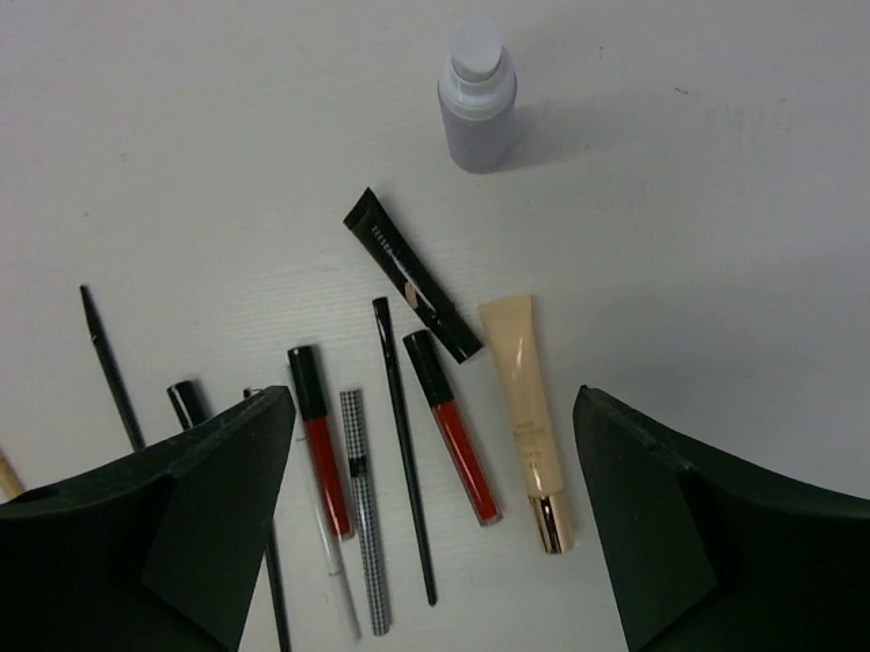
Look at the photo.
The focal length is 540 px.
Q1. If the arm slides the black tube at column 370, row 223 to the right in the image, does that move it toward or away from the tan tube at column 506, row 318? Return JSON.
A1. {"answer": "toward"}

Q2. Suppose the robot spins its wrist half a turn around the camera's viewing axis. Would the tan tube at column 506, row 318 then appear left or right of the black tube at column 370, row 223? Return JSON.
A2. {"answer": "left"}

